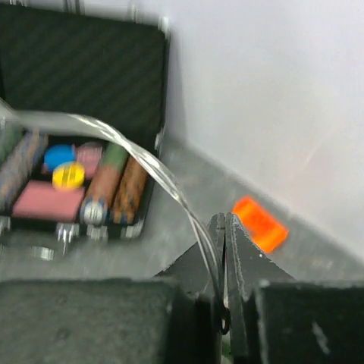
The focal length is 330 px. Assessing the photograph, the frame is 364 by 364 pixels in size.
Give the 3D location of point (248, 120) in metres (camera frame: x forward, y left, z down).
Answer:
(0.545, -0.114, -0.105)

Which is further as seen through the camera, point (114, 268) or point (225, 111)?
point (225, 111)

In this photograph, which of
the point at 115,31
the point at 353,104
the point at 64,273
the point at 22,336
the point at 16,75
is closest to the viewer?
the point at 22,336

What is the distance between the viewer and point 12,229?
0.513 m

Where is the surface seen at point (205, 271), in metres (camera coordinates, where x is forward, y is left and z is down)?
(0.082, -0.006, 0.022)

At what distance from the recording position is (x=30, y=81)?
0.625m

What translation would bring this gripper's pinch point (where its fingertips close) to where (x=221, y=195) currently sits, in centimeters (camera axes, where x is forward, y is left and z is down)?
(44.4, -5.2, 0.8)

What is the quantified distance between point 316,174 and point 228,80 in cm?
21.2

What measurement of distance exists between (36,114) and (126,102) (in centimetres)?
17.1

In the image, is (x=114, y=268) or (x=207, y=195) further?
(x=207, y=195)

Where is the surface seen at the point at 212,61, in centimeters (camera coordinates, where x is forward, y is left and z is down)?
(54.0, -5.3, -20.0)

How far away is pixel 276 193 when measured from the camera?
578mm

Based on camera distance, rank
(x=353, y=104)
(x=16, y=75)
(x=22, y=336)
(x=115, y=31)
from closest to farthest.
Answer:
1. (x=22, y=336)
2. (x=353, y=104)
3. (x=115, y=31)
4. (x=16, y=75)

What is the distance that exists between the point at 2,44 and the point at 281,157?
1.683ft

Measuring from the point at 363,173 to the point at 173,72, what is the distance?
38.0cm

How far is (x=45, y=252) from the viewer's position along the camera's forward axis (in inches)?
19.57

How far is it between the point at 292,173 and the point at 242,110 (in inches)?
5.34

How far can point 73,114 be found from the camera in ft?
2.105

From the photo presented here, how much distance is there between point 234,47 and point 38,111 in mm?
382

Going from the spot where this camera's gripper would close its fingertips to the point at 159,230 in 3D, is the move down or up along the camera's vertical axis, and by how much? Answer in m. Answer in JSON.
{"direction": "down", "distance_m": 0.060}

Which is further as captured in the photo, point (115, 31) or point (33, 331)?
point (115, 31)

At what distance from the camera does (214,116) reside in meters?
0.598

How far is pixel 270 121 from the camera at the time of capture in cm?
51.3

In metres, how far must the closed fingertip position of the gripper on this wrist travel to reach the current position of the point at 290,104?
0.377

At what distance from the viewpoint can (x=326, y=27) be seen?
384mm

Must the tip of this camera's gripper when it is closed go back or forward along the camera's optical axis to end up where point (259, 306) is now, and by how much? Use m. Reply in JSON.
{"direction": "back", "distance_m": 0.115}

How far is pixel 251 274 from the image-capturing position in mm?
79
